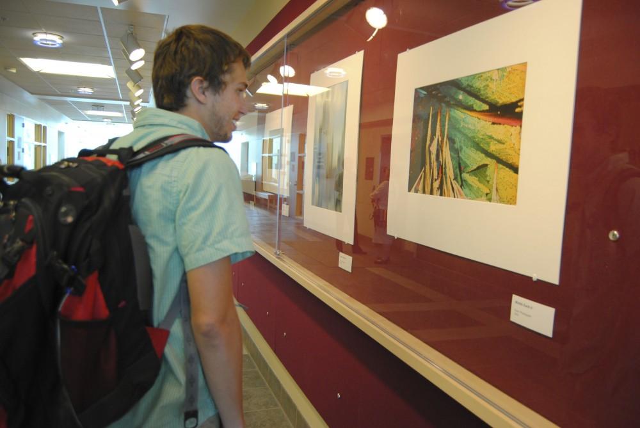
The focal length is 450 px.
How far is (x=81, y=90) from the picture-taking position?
11.6 metres

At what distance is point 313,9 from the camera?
2.83m

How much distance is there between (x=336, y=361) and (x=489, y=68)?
1798mm

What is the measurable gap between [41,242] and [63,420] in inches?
14.9

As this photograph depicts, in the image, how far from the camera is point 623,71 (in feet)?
3.40

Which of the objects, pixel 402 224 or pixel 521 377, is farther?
pixel 402 224

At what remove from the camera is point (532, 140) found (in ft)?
4.24

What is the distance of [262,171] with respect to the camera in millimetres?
4582

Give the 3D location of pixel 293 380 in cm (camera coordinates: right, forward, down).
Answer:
(-20, 334, 124)

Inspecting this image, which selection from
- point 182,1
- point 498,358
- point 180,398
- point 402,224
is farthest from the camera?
point 182,1

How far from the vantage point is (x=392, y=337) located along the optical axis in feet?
6.27

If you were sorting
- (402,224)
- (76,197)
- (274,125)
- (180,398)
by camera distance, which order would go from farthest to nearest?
1. (274,125)
2. (402,224)
3. (180,398)
4. (76,197)

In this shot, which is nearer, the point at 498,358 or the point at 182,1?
the point at 498,358

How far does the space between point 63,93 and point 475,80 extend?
44.3 feet

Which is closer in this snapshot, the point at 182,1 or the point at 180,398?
the point at 180,398

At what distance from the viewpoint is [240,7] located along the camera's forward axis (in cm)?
489

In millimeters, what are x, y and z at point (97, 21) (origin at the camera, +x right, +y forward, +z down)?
(-2903, 5875, -2514)

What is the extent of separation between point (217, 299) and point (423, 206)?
1.01 metres

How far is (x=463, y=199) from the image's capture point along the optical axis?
159 cm

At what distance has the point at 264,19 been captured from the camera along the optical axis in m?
4.46

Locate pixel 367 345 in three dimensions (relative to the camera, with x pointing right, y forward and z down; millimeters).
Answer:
(238, 2248, 658)

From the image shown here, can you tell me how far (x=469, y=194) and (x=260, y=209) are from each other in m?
3.17

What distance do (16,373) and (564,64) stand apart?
4.81 ft
